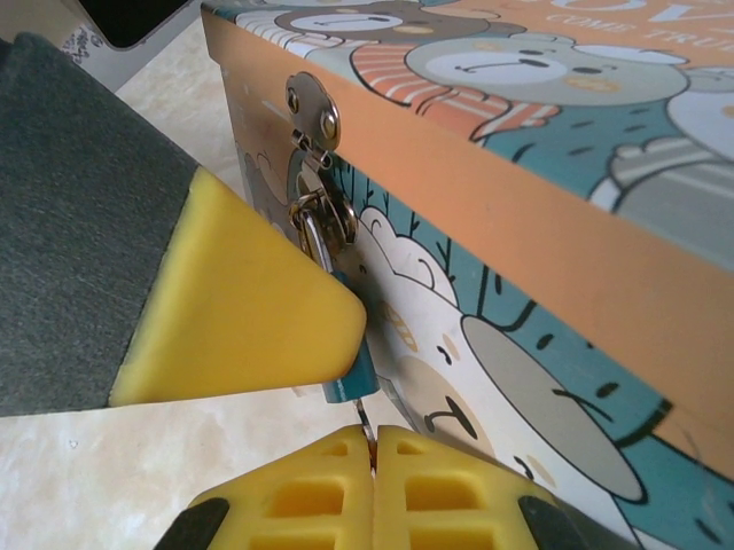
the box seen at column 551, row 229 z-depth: 46 millimetres
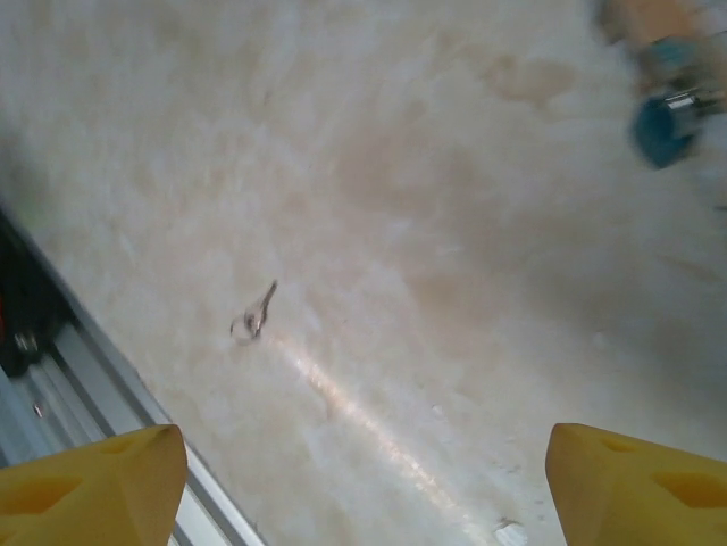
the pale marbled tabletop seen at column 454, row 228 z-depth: 225 millimetres
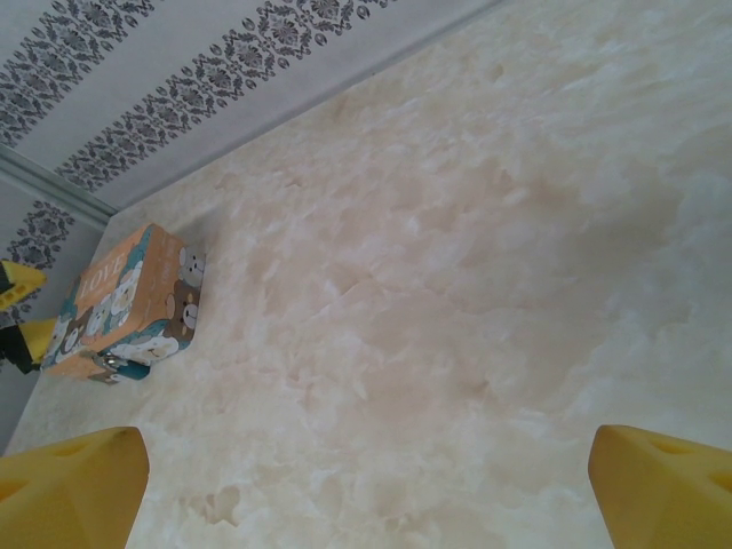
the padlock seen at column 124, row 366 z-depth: 476 millimetres
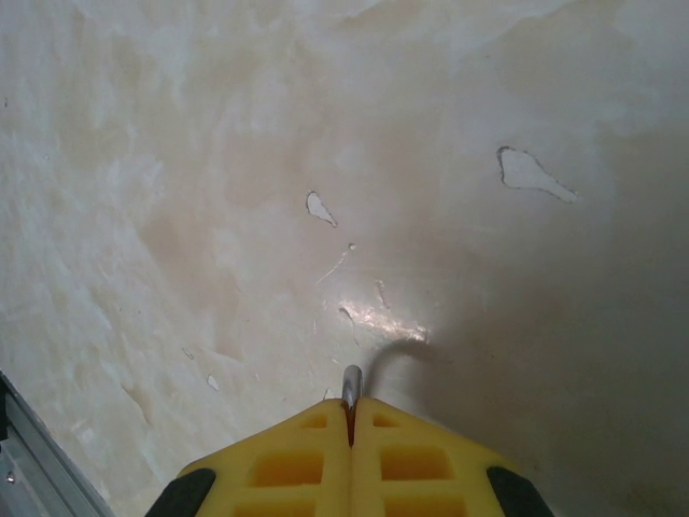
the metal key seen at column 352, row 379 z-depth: 107 millimetres
